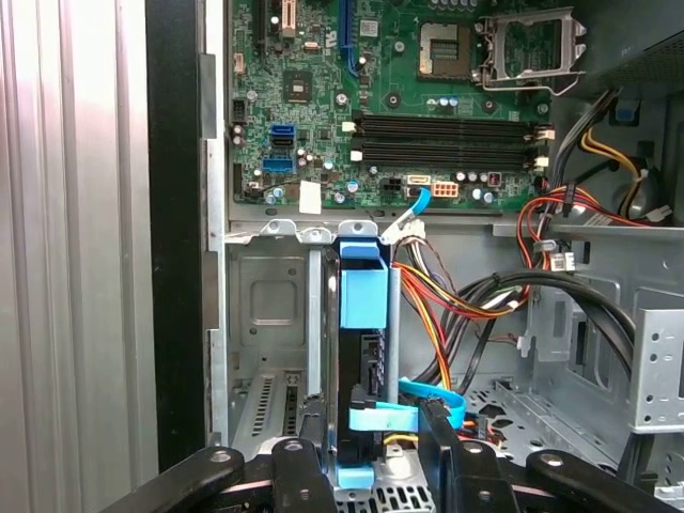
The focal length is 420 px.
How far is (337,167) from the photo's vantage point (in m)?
0.320

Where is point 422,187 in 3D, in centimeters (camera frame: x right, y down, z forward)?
(6.2, -5.7, 32.6)

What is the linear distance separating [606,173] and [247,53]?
12.02 inches

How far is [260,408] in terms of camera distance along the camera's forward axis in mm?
273

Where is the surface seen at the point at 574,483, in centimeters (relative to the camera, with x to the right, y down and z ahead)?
(5.1, 4.8, 9.1)

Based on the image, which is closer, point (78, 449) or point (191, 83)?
point (191, 83)

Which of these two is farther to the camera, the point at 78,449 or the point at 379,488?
the point at 78,449

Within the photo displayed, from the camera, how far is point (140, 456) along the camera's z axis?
34.9 cm

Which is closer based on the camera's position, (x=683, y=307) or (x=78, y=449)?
(x=683, y=307)

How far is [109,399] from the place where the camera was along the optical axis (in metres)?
0.343

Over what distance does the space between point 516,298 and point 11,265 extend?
38.6 cm

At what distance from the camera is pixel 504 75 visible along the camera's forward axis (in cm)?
31.8

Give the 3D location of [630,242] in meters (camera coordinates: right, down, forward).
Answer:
(0.172, -0.012, 0.250)

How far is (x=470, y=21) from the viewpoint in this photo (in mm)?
319

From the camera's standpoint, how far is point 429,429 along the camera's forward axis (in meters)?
0.128

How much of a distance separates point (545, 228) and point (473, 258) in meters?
0.060

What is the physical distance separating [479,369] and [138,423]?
291mm

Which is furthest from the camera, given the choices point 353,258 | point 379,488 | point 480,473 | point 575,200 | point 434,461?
point 575,200

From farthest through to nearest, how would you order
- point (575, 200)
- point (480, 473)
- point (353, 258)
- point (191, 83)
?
point (575, 200) > point (353, 258) > point (191, 83) > point (480, 473)

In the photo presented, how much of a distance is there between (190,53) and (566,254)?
270mm

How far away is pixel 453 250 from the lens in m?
0.351

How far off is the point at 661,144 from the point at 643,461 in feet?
0.872

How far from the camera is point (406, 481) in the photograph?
0.218 m
